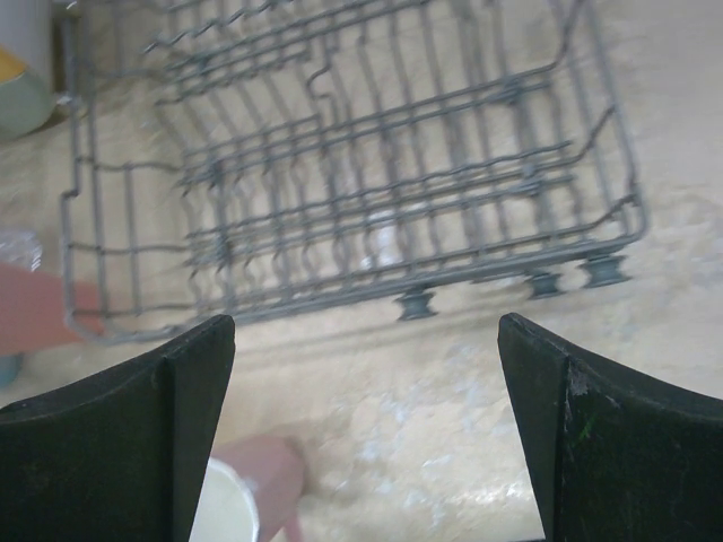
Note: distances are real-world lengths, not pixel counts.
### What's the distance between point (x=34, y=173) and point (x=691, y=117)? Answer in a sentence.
Measured in 3D, the distance from point (x=34, y=173) to point (x=691, y=117) is 0.663 m.

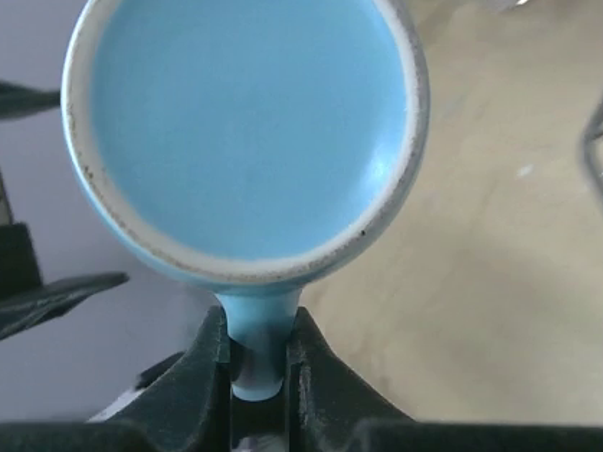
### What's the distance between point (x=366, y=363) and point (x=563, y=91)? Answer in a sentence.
Measured in 3D, the distance from point (x=366, y=363) to point (x=563, y=91) is 0.270 m.

